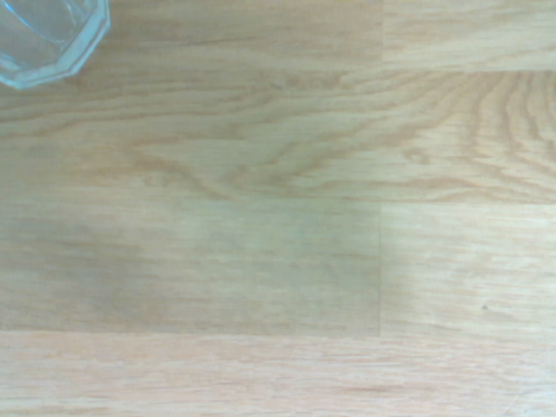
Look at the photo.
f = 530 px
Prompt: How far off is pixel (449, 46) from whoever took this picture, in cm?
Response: roughly 20.4 cm

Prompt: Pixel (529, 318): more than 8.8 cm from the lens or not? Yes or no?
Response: yes

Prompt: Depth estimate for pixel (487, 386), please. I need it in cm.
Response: roughly 19.8 cm

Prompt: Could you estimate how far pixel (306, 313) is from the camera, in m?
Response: roughly 0.201 m

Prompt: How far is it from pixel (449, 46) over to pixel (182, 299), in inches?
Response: roughly 5.5 in

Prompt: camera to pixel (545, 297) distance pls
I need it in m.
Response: roughly 0.200 m

